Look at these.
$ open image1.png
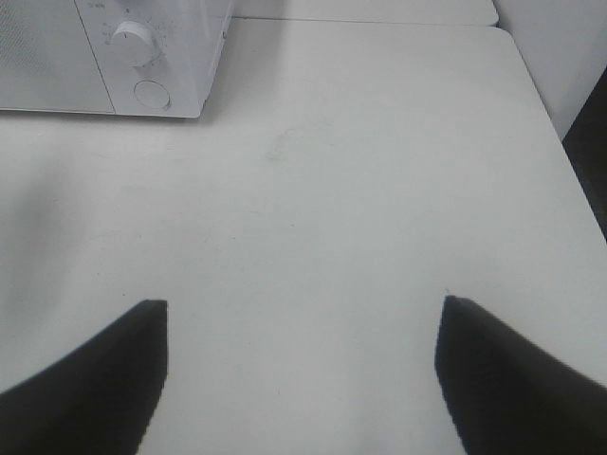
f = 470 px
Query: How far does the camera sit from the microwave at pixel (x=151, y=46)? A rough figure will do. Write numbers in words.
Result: forty-four centimetres
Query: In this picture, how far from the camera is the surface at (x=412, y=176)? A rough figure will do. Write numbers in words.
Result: forty-eight centimetres
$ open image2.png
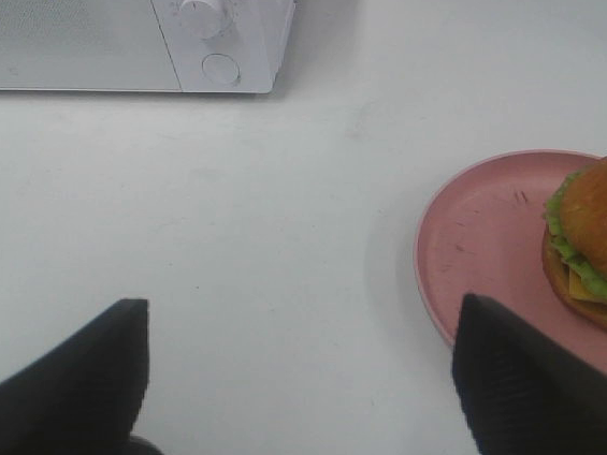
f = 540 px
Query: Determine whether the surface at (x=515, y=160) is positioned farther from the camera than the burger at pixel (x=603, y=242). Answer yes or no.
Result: yes
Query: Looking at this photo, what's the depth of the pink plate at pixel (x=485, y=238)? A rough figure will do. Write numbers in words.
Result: forty-one centimetres
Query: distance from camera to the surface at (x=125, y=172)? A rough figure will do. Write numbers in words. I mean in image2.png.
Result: forty-nine centimetres
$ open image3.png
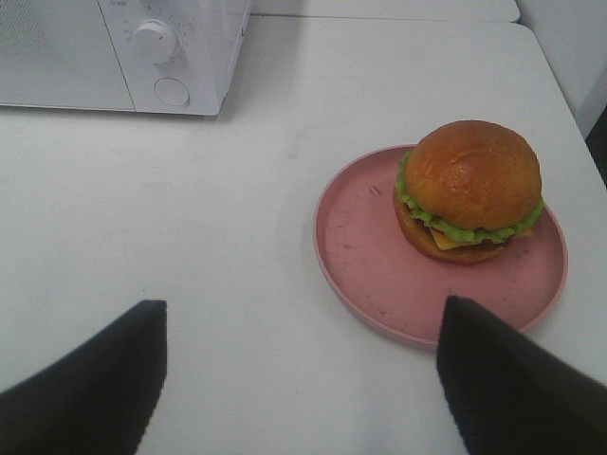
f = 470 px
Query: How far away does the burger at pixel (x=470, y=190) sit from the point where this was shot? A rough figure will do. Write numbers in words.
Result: thirty-six centimetres
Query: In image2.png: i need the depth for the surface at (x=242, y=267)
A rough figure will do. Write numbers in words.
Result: forty-two centimetres
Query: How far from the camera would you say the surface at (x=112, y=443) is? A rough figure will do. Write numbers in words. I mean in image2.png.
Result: ten centimetres
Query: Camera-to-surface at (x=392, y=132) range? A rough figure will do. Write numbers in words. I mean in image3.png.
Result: fifty-three centimetres
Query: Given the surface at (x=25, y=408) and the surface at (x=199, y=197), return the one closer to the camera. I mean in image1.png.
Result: the surface at (x=25, y=408)
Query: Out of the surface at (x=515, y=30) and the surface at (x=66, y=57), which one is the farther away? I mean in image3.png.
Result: the surface at (x=515, y=30)
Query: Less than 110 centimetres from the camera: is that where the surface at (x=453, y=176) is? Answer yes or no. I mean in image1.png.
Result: yes
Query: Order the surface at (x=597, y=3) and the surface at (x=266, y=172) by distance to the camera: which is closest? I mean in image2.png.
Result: the surface at (x=266, y=172)
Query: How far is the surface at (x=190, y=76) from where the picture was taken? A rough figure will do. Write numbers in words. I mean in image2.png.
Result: fifty-one centimetres
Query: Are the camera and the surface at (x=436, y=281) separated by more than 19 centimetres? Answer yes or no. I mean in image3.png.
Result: yes
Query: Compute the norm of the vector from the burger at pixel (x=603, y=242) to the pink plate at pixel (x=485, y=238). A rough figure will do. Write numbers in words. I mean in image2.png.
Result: eleven centimetres
